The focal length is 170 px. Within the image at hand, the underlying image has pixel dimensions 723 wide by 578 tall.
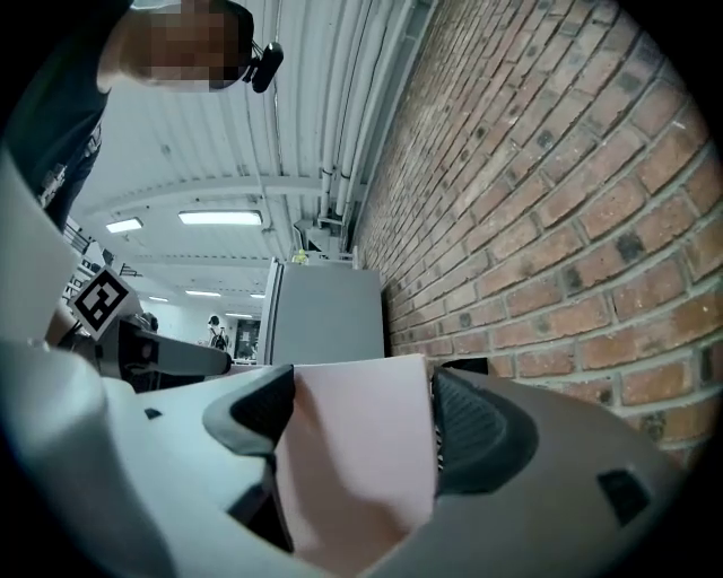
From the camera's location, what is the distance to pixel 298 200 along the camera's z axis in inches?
78.35

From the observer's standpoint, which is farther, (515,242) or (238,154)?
(238,154)

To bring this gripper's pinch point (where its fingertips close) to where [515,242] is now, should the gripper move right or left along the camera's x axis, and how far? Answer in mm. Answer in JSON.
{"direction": "right", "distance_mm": 308}

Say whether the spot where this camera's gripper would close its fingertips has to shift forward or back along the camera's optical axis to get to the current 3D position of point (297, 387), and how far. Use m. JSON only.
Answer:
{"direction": "back", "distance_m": 0.024}

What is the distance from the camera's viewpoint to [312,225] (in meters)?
2.157

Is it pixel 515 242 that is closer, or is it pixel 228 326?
pixel 515 242

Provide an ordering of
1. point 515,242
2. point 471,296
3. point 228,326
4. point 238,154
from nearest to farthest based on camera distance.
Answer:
point 515,242 < point 471,296 < point 238,154 < point 228,326

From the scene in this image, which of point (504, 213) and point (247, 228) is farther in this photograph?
point (247, 228)

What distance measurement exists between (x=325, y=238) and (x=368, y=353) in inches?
71.01

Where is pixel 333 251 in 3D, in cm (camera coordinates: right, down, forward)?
(-38.7, -52.0, 240.6)

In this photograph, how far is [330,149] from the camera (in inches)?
42.62

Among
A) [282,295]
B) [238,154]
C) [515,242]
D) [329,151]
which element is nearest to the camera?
[515,242]

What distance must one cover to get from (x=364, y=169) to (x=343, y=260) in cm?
100.0

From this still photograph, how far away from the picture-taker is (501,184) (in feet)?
0.901

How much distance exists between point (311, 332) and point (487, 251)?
2.215ft

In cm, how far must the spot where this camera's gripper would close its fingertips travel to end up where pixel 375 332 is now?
67.4

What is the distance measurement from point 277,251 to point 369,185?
2.202m

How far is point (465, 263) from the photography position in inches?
15.57

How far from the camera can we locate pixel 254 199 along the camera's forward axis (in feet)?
5.989

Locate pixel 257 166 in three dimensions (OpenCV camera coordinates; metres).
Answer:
(-1.033, -1.206, 1.335)

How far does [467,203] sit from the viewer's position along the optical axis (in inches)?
15.00

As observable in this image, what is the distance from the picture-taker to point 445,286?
0.471m

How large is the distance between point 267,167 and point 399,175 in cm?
156.9

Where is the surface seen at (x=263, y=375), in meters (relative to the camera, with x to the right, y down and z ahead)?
(-0.045, 0.041, 0.069)

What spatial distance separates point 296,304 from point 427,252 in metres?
0.577

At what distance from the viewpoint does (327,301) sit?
0.760m

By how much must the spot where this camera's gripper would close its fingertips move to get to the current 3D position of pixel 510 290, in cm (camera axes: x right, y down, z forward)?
(30.0, -4.6, 16.5)
